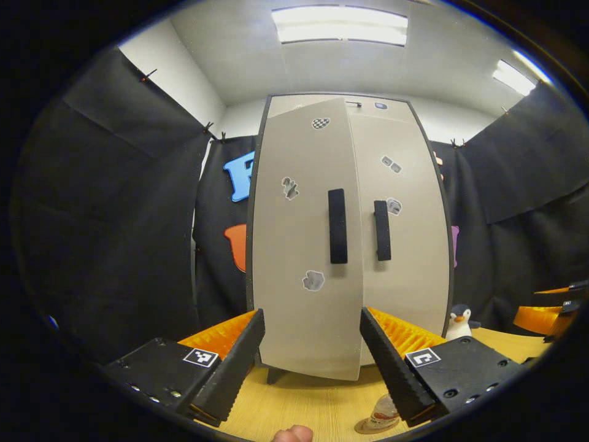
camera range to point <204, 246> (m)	1.006
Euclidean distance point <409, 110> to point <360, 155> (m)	0.337
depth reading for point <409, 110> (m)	0.475
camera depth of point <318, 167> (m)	0.412
